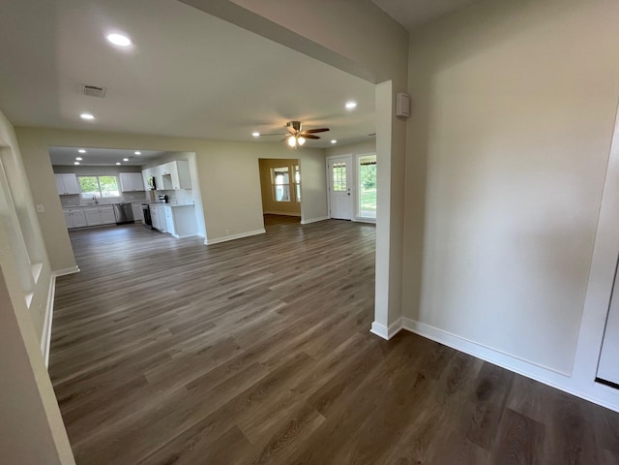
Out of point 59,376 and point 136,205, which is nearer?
point 59,376

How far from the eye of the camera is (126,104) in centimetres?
314

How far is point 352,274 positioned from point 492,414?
233cm

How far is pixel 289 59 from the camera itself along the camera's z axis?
2.20 m

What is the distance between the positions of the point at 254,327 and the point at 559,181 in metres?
2.60

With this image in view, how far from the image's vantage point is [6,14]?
4.83 feet

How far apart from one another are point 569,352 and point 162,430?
258cm

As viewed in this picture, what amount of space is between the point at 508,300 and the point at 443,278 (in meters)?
0.44

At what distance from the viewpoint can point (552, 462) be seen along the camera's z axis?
1261mm

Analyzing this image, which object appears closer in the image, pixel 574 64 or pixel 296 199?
pixel 574 64

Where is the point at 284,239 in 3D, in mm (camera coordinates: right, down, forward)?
(-605, 178, 6219)

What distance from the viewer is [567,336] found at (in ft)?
5.32

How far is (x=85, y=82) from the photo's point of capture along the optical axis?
2482 millimetres

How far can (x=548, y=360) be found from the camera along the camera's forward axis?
171 centimetres

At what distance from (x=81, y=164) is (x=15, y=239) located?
9040mm

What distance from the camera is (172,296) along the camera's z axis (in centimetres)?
329

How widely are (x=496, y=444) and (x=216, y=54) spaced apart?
322 cm

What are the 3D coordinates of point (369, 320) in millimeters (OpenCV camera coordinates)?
(614, 890, 2578)

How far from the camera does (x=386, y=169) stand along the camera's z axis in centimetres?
202

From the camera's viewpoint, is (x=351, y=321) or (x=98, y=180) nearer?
(x=351, y=321)

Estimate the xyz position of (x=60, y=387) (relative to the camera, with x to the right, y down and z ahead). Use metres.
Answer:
(-1.83, 1.14, 1.86)

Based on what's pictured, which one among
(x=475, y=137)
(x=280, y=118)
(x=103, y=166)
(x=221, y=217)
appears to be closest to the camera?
(x=475, y=137)

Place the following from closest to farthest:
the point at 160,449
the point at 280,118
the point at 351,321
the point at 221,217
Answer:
1. the point at 160,449
2. the point at 351,321
3. the point at 280,118
4. the point at 221,217
